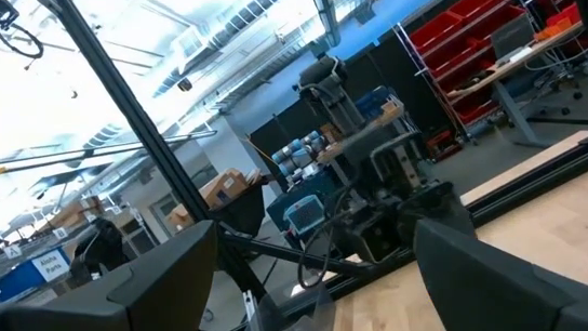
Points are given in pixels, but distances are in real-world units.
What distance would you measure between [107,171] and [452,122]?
14.727ft

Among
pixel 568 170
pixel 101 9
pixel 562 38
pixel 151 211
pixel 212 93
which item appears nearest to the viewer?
pixel 568 170

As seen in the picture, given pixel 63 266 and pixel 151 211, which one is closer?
pixel 63 266

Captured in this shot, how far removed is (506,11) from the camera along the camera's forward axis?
3860mm

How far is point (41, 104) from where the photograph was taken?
3.590 meters

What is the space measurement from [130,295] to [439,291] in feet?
0.248

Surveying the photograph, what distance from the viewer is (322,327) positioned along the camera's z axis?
22.26 inches

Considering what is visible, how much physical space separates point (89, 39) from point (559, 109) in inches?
158.22

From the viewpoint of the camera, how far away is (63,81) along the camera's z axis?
3.580 meters

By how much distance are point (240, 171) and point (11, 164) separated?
2.835 meters

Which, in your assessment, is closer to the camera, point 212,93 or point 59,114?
point 59,114

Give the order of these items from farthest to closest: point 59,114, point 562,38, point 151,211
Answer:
point 151,211, point 59,114, point 562,38

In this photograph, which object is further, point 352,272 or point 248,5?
point 248,5

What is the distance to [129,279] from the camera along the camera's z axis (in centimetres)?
6.5

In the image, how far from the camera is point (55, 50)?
3264mm

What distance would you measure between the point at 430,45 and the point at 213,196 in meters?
3.568

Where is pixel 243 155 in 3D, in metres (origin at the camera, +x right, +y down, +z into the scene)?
(-0.779, -0.155, 5.369)

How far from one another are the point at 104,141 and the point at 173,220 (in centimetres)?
143.7

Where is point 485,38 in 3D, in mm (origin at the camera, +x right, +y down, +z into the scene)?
(2075, -1375, 3870)

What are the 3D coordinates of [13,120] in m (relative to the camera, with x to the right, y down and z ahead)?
(-2.918, -0.467, 3.492)

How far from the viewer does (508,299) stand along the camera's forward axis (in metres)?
0.069

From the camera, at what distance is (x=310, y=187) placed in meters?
2.756

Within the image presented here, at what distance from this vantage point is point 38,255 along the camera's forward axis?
2713 millimetres
